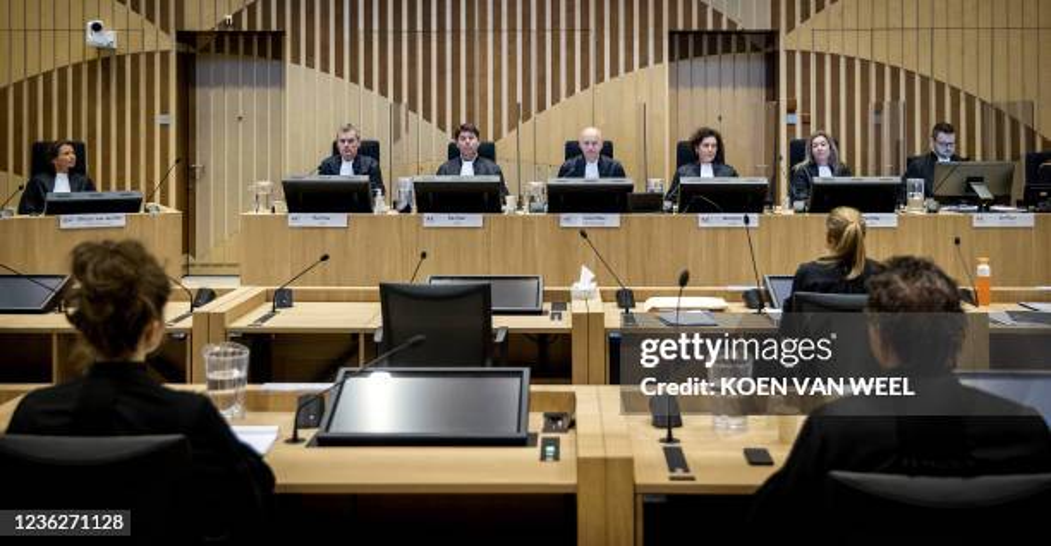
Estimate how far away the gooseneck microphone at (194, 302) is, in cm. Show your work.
Edge pixels: (168, 323), (215, 290)
Physical span across the line of sight ≈ 24.2 cm
Apparent span = √((215 − 168)² + (323 − 290)²) = 57 px
Focal length ≈ 1040 px
Depth = focal length × physical span ÷ apparent span = 1040 × 24.2 ÷ 57 = 441.5 cm
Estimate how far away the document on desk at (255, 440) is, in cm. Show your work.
Edge pixels: (231, 429), (279, 429)
Physical span across the line of sight ≈ 11.1 cm
Apparent span = 279 − 231 = 48 px
Depth = focal length × physical span ÷ apparent span = 1040 × 11.1 ÷ 48 = 240.5 cm
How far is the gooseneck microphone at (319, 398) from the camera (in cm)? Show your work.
Edge pixels: (286, 441), (418, 334)
Physical span across the line of sight ≈ 41.0 cm
Apparent span = √((418 − 286)² + (441 − 334)²) = 170 px
Depth = focal length × physical span ÷ apparent span = 1040 × 41.0 ÷ 170 = 250.8 cm
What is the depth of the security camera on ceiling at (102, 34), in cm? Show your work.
Edge pixels: (85, 35), (117, 35)
Physical span across the line of sight ≈ 26.8 cm
Apparent span = 117 − 85 = 32 px
Depth = focal length × physical span ÷ apparent span = 1040 × 26.8 ÷ 32 = 871.0 cm
